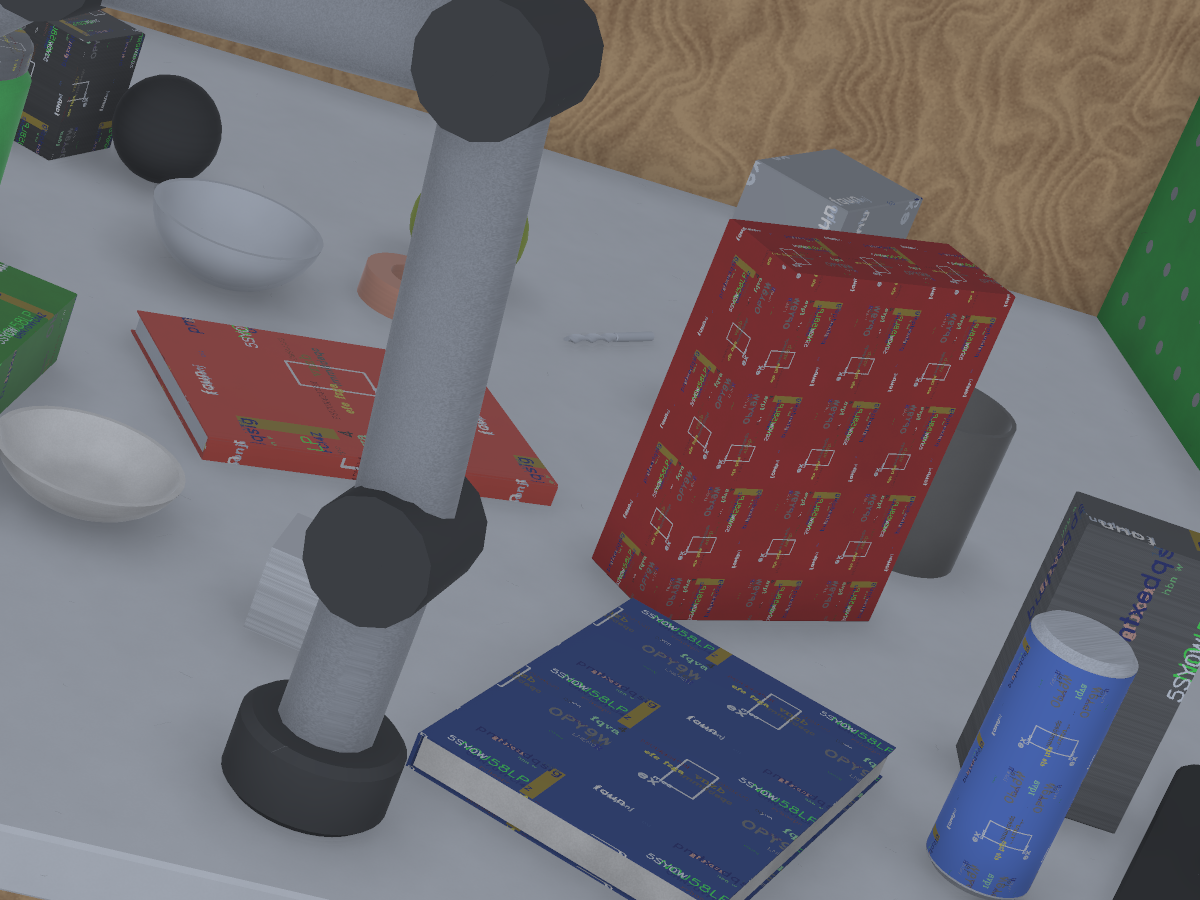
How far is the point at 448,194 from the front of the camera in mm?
1166

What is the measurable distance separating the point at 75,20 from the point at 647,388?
0.410 m

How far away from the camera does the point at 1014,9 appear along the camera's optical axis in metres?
2.183

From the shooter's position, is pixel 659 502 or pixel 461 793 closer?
pixel 461 793

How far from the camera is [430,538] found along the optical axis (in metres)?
1.206

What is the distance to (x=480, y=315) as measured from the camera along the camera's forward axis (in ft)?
3.888

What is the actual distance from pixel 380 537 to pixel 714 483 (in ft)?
1.154

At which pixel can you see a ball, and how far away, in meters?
(166, 128), 1.811 meters

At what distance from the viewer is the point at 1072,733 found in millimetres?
1377

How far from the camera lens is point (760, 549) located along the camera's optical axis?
1571 mm

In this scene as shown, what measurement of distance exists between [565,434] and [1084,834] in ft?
1.299

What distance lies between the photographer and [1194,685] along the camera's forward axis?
1734 mm

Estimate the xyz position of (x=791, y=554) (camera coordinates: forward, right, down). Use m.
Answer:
(1.586, 0.101, 0.055)

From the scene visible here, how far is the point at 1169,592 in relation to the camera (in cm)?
147.1

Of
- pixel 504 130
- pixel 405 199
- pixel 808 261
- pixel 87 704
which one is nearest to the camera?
pixel 504 130

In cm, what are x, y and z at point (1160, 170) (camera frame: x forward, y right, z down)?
(225.4, 41.8, -20.8)

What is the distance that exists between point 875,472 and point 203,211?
45.4 centimetres

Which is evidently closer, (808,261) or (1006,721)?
(1006,721)
